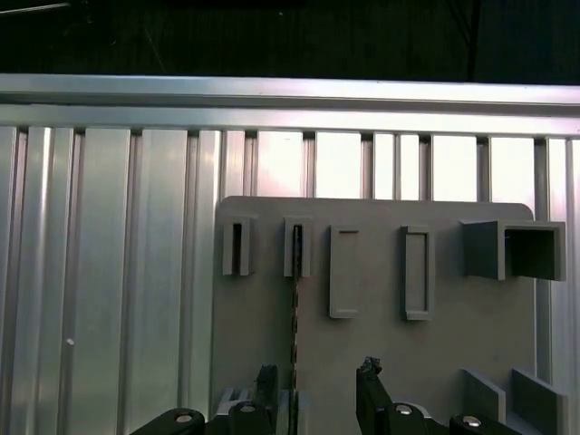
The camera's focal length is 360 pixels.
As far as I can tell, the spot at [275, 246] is 23.3 cm from the camera.
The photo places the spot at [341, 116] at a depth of 24.5 cm.
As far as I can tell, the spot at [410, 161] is 24.4 cm from the camera.
